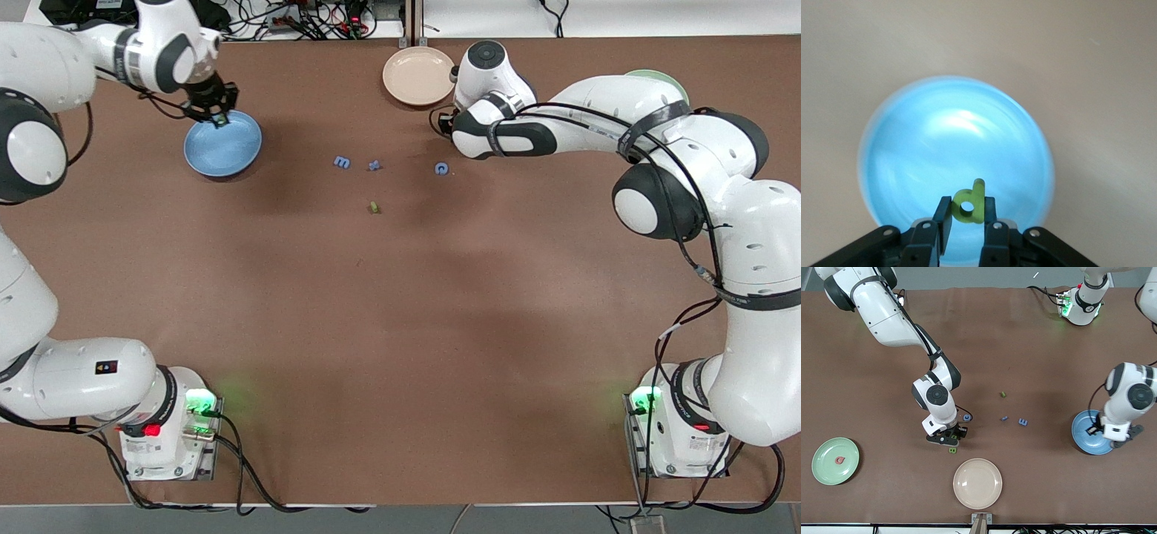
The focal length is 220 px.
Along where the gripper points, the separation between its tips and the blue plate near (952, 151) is 0.081 m.
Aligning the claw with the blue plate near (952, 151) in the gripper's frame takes 0.022 m left and 0.038 m up.
